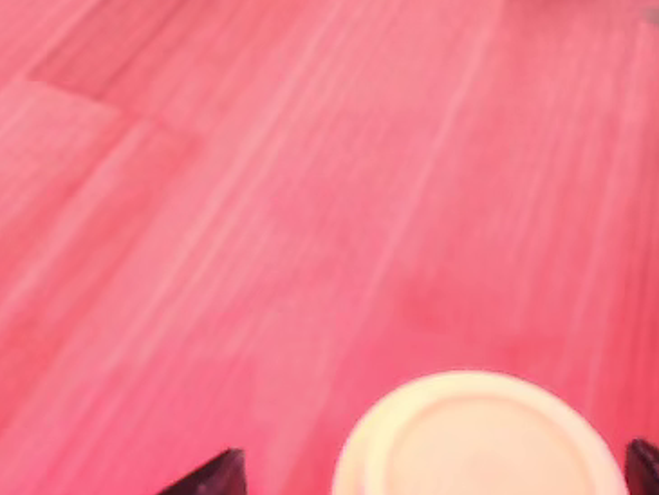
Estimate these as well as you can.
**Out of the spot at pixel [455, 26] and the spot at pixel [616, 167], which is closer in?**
Between the spot at pixel [455, 26] and the spot at pixel [616, 167], the one more in the foreground is the spot at pixel [616, 167].

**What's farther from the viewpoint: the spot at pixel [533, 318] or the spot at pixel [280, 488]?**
Of the spot at pixel [533, 318] and the spot at pixel [280, 488], the one with the larger depth is the spot at pixel [533, 318].

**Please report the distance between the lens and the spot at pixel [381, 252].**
The spot at pixel [381, 252] has a depth from the camera of 0.169 m.

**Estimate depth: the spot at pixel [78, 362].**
In camera coordinates, the spot at pixel [78, 362] has a depth of 0.149 m.

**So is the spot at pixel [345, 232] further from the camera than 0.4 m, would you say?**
Nope.

